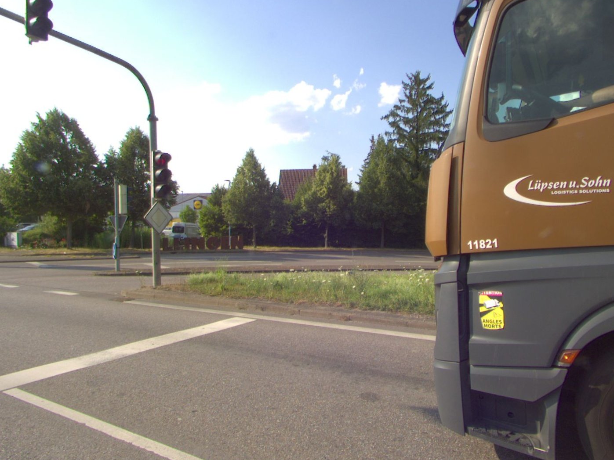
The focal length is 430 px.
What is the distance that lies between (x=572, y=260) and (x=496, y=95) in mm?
1097

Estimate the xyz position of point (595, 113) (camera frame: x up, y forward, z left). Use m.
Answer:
(0.60, 2.31, -1.55)

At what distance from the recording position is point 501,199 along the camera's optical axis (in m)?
2.61

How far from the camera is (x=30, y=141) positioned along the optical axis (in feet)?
98.4

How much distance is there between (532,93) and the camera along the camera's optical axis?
254 cm

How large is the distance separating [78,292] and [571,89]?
38.0 ft

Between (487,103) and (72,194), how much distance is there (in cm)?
3225

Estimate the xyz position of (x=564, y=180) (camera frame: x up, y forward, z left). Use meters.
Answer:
(0.27, 2.41, -1.44)

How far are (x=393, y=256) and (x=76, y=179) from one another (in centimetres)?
2366

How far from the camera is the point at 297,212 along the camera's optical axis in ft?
142

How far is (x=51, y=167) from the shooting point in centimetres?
2974

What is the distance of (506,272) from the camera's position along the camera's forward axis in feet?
8.29

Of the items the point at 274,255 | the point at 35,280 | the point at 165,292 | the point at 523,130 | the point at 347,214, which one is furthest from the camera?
the point at 347,214

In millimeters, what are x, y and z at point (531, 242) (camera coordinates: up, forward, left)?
(-70, 2518, -1315)

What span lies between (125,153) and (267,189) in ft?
37.0

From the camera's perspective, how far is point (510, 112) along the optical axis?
256cm

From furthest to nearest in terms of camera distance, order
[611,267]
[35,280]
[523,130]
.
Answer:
[35,280] → [523,130] → [611,267]

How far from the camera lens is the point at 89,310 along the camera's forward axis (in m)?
8.47

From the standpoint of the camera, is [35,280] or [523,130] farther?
[35,280]

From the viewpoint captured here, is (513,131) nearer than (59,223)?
Yes

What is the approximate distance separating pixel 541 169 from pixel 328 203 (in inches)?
1467

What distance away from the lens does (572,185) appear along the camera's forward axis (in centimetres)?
239

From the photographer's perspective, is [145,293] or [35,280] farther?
[35,280]
